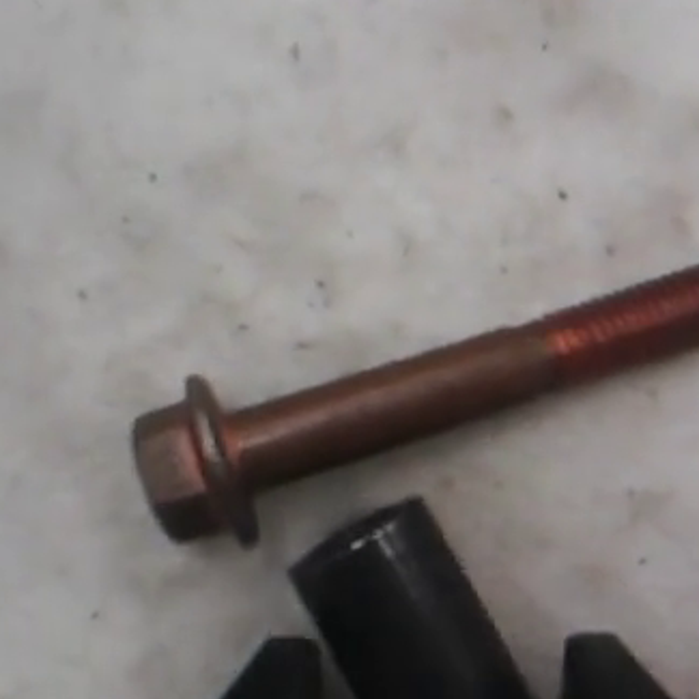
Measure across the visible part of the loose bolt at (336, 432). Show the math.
Real size ≈ 6.2 cm
Edges: (141, 475), (673, 358)
Size in the image = √((673 − 141)² + (475 − 358)²) = 545 px
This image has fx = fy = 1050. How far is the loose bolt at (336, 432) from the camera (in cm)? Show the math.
Distance = focal length × real size / size in the image = 1050 × 6.2 / 545 = 11.9 cm
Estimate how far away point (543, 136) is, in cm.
12.7
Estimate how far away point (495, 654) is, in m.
0.116
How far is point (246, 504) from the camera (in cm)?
11.6
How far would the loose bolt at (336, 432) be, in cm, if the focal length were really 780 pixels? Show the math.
Distance = focal length × real size / size in the image = 780 × 6.2 / 545 = 8.9 cm
